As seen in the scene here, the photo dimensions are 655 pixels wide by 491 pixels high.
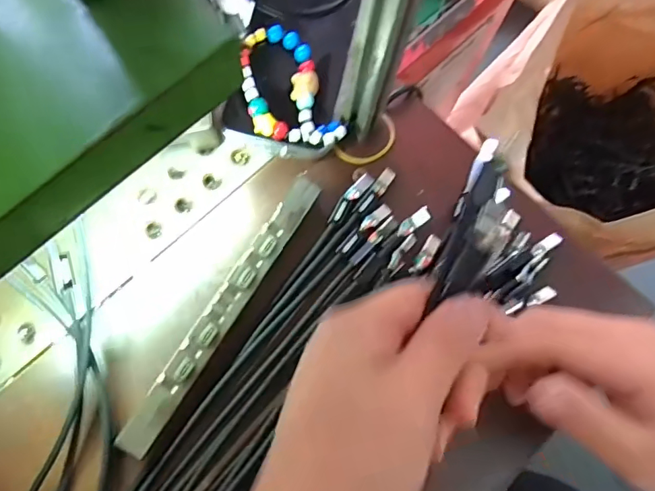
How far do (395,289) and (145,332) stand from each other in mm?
194

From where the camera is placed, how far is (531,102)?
0.606 metres

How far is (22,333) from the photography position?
28.1 cm

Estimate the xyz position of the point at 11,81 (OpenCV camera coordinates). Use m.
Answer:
(-0.157, -0.082, 0.228)

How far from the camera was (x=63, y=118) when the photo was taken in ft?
0.839

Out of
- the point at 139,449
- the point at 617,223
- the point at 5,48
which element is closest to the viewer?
the point at 5,48

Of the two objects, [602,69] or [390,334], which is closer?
[390,334]

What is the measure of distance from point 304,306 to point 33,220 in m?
0.154

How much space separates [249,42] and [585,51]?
66.1 cm

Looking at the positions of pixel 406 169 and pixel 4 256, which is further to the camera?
pixel 406 169

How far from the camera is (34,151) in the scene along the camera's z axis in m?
0.245

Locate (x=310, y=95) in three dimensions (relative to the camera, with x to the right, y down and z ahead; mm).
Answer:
(-11, -95, 302)

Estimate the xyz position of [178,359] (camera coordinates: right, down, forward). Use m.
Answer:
(-0.081, 0.062, 0.263)

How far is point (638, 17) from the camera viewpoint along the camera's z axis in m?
0.698

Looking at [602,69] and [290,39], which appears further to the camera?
[602,69]

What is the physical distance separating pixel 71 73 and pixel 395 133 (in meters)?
0.200

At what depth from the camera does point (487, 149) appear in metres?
0.320

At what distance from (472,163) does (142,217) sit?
0.217 meters

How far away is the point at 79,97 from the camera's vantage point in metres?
0.260

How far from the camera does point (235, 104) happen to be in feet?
1.019

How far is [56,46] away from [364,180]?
18.9cm

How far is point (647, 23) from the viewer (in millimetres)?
700

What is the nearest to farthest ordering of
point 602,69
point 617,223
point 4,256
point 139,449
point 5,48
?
1. point 4,256
2. point 5,48
3. point 139,449
4. point 617,223
5. point 602,69
